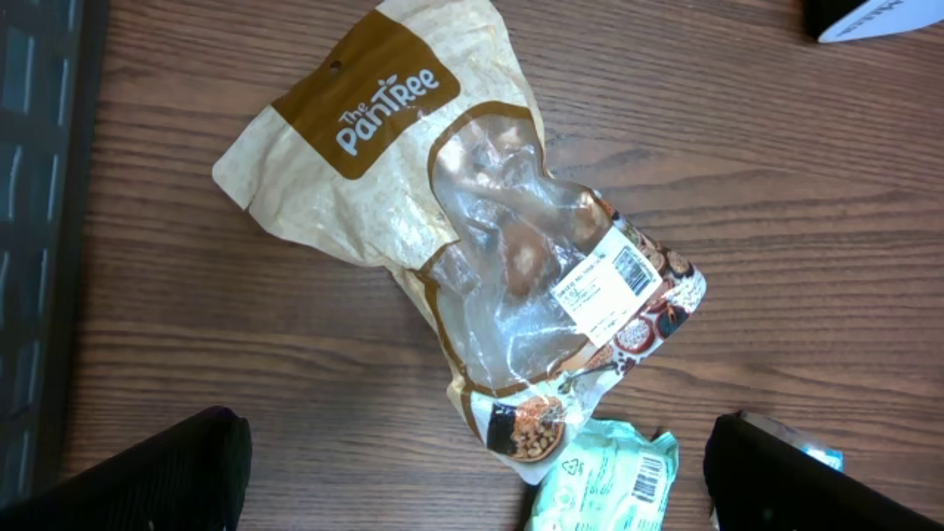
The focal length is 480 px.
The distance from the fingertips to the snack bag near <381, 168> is 13.3 centimeters.
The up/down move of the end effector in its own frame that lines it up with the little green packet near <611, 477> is 14.4 centimeters down.
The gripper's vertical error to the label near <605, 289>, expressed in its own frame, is 4.0 centimeters down.
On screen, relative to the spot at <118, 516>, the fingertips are higher.
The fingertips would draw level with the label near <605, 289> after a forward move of 13.3 centimeters.
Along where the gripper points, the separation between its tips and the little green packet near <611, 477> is 11.1 centimeters.
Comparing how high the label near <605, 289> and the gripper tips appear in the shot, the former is higher.
